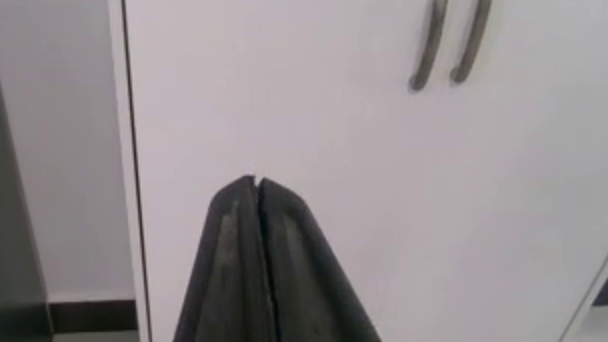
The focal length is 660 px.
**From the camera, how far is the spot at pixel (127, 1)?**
44.6cm

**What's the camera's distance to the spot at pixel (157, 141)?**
51.4cm

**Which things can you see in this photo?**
white cabinet, two handles, dark gripper fingers, pale wall, dark baseboard

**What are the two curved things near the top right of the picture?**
metal door handles

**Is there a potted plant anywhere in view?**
No, there is no potted plant in view.

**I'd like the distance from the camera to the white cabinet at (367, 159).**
56.2cm

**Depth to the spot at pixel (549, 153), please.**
59.8cm

